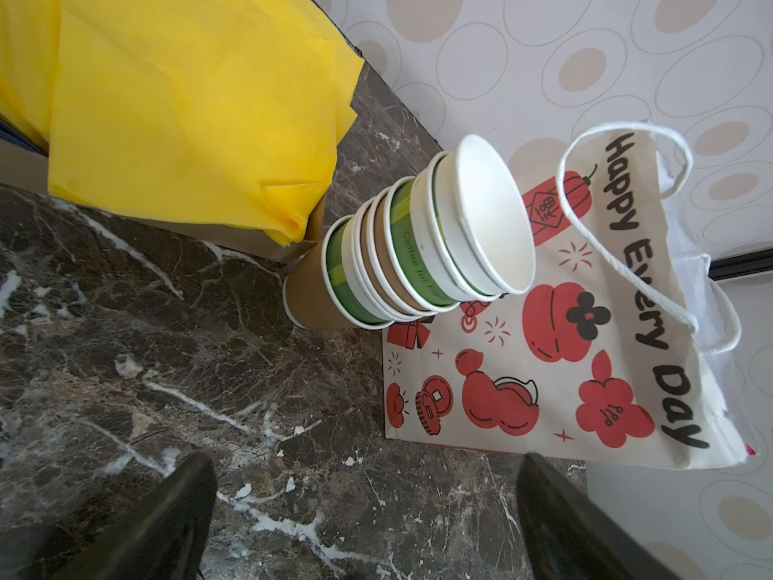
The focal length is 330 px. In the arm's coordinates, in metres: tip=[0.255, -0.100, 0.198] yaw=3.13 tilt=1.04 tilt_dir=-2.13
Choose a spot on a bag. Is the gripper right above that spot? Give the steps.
Bag: at (584, 368)
Going straight down, the gripper lands at: (185, 441)
Offset right in the image: about 0.194 m
Offset up in the image: about 0.044 m
Image right, in the arm's axes = (cos(yaw), sin(yaw)) = (cos(3.13), sin(3.13)) = (-1.000, 0.012)
Image up, in the arm's axes = (-sin(yaw), cos(yaw)) = (-0.012, -1.000)
Move = offset right * image right + offset up * image up = 0.194 * (-1.000, 0.012) + 0.044 * (-0.012, -1.000) = (-0.195, -0.042) m
Target = tip + move = (0.255, -0.100) + (-0.195, -0.042) = (0.060, -0.142) m
Distance to move = sqrt((-0.195)^2 + (-0.042)^2) = 0.199 m
Lined up (within 0.02 m)? 0.199 >= 0.02, so no
